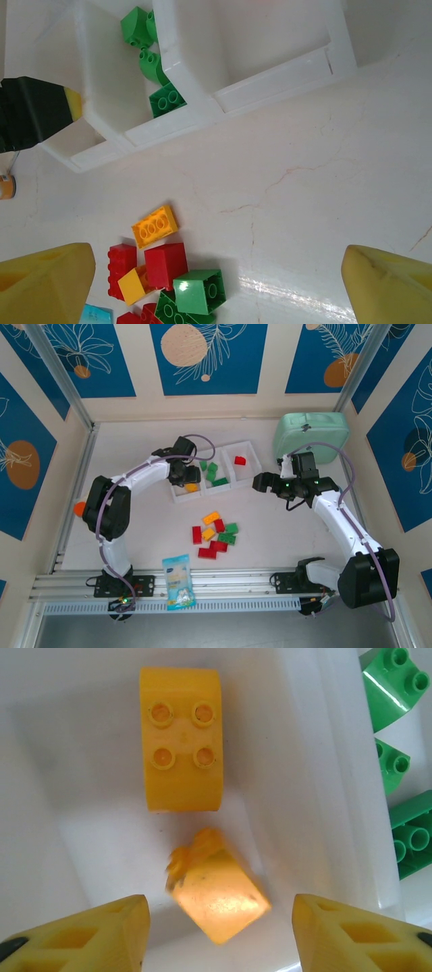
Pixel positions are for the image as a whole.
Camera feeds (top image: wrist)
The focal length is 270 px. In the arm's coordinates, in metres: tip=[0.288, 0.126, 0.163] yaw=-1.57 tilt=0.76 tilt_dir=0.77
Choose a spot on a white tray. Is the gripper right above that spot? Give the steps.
White tray: pixel (270, 84)
Spot straight below the gripper: (317, 210)
Offset right in the image ≈ -0.025 m
Offset up in the image ≈ 0.099 m
Image right, in the arm's axes = (cos(yaw), sin(yaw)) = (cos(-1.57), sin(-1.57)) = (0.001, -1.000)
Image up, in the arm's axes = (-sin(yaw), cos(yaw)) = (1.000, 0.001)
Move = offset right × image right + offset up × image up = -0.025 × (0.001, -1.000) + 0.099 × (1.000, 0.001) = (0.099, 0.025) m
Goal = tip + move = (0.288, 0.126) + (0.099, 0.025) = (0.387, 0.151) m
Length of the move = √(0.099² + 0.025²) = 0.102 m
Lined up (within 0.02 m)? 0.102 ≥ 0.02, so no
